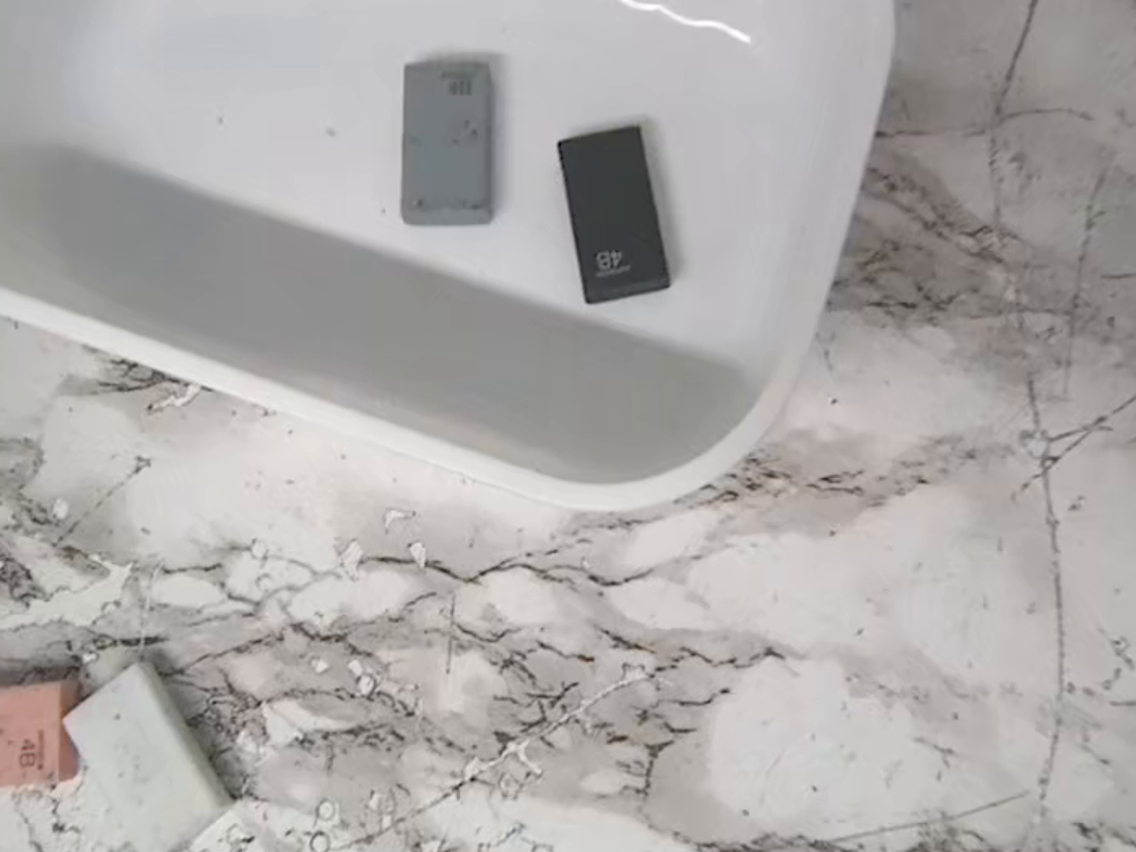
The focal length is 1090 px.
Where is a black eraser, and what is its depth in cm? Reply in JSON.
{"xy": [615, 213], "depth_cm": 31.4}
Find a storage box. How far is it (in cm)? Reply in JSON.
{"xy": [171, 51], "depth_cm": 34.3}
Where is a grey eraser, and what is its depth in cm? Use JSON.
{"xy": [447, 140], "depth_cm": 31.9}
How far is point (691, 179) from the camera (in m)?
0.323
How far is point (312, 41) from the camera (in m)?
0.337
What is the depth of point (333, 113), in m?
0.333
